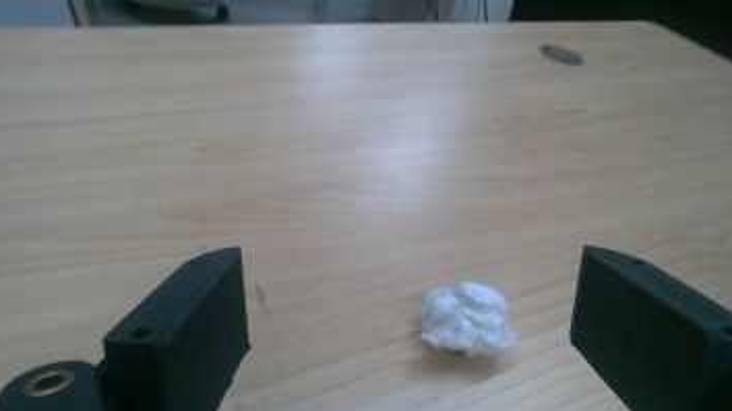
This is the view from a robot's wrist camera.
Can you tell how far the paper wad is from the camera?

18.3 cm

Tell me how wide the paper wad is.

3.6 cm

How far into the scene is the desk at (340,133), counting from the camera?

30.6 cm

